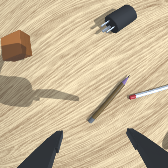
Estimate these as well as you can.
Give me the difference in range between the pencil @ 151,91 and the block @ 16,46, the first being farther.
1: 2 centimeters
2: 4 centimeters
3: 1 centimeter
2
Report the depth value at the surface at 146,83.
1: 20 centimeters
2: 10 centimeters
1
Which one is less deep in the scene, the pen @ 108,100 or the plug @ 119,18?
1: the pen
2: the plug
2
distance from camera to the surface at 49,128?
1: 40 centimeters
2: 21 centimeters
2
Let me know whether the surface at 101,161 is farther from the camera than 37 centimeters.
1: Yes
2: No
2
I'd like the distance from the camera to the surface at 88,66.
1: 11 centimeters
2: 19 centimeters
2
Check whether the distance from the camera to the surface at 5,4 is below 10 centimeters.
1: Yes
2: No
2
